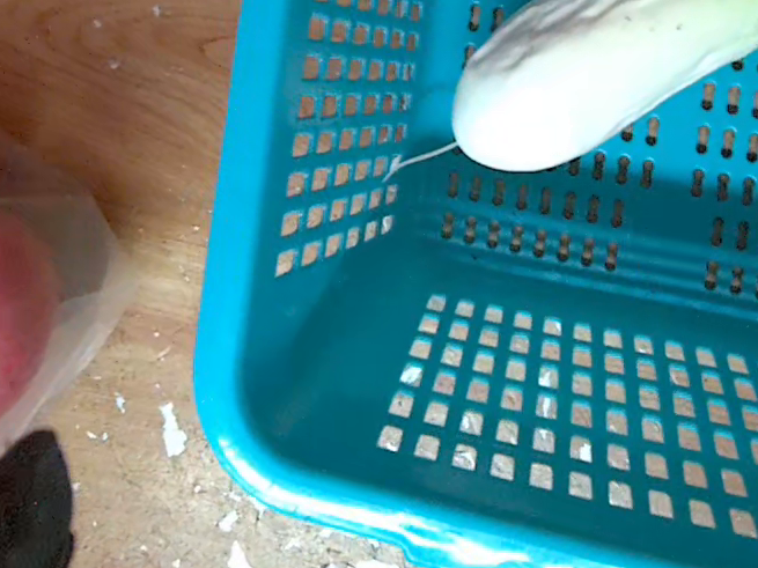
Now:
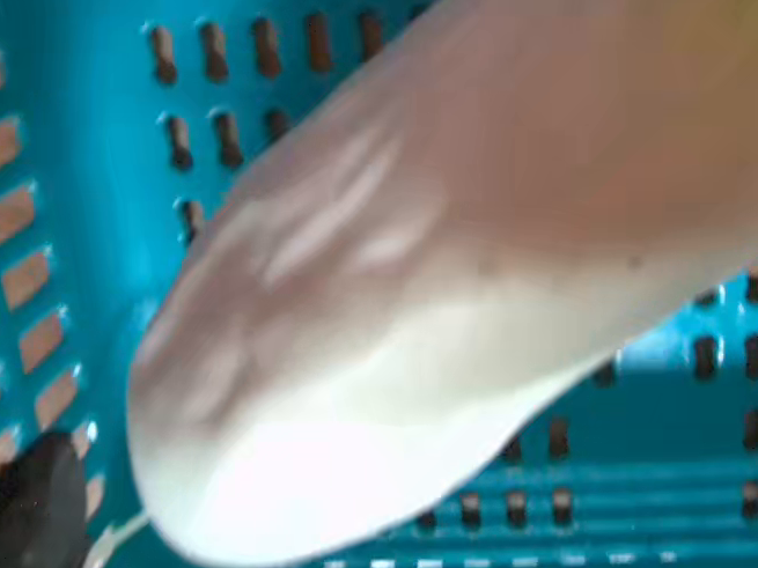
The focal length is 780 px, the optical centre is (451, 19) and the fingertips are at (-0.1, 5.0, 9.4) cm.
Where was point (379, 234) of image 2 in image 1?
[589, 8]
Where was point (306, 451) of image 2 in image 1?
[549, 78]
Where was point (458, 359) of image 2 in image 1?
[612, 49]
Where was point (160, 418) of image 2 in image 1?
[484, 70]
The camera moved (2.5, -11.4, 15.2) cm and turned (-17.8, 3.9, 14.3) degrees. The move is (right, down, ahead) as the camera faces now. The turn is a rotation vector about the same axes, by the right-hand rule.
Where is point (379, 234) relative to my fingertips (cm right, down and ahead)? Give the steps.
Same point in image 1: (589, 8)
Lens distortion: small
Without the rotation = (589, 8) rotated by (17.8, -3.9, -14.3) degrees = (503, -270)
Shift in y = -270 - 234 = -504 px
Pixels from centre = -270 - 19 = -289 px
Depth = (focal length × move down - pixels from centre × move ahead) / shift = (780 × (-11.4) - (-289) × 15.2) / (-504) = (-8892 - (-4392.8)) / (-504) = -4499.2 / (-504) = 8.9 cm
Right of the camera ≈ -0.8 cm
Down from the camera ≈ 2.3 cm
From the fingertips = (right, down, depth) - fingertips = (-0.8, 2.3, 8.9) - (-0.1, 5.0, 9.4) = (-0.7, -2.7, -0.5) cm
Would the fingertips close on that exact spot? no
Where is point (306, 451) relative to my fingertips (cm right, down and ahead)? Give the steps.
Same point in image 1: (549, 78)
Lens distortion: small
Without the rotation = (549, 78) rotated by (17.8, -3.9, -14.3) degrees = (479, -185)
Shift in y = -185 - 451 = -636 px
Pixels from centre = -185 - 19 = -204 px
Depth = (focal length × move down - pixels from centre × move ahead) / shift = (780 × (-11.4) - (-204) × 15.2) / (-636) = (-8892 - (-3100.8)) / (-636) = -5791.2 / (-636) = 9.1 cm
Right of the camera ≈ -1.7 cm
Down from the camera ≈ 4.7 cm
From the fingertips = (right, down, depth) - fingertips = (-1.7, 4.7, 9.1) - (-0.1, 5.0, 9.4) = (-1.6, -0.3, -0.3) cm
Would the fingertips close on that exact spot? yes
